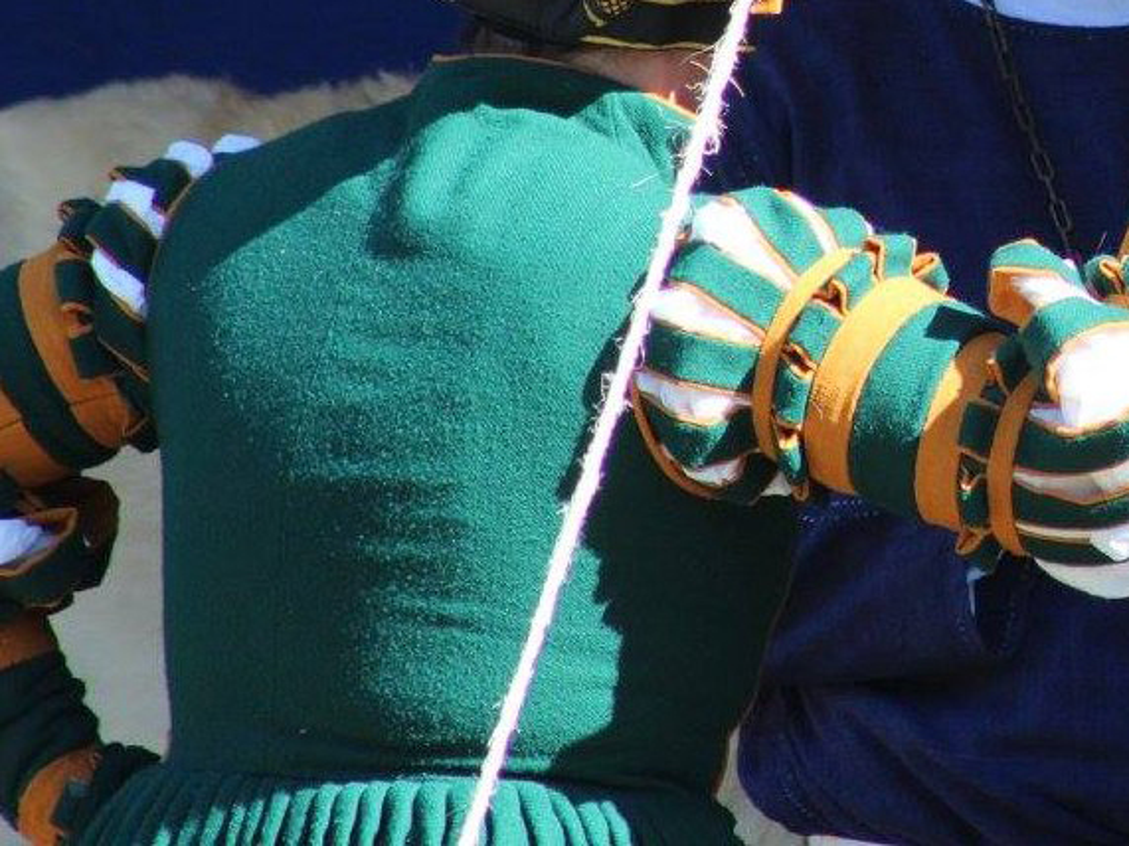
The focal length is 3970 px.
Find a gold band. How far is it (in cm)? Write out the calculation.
Pixel: (855, 374)
Opposite edges: (811, 477), (898, 277)
Size in the image = sqrt((898 - 811)^2 + (477 - 277)^2) = 218 px
Real size: about 14.0 cm
Distance from the camera = focal length * real size / size in the image = 3970 * 14.0 / 218 = 255.0 cm
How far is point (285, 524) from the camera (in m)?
2.669
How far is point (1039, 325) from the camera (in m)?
2.463
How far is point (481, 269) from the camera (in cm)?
261.6
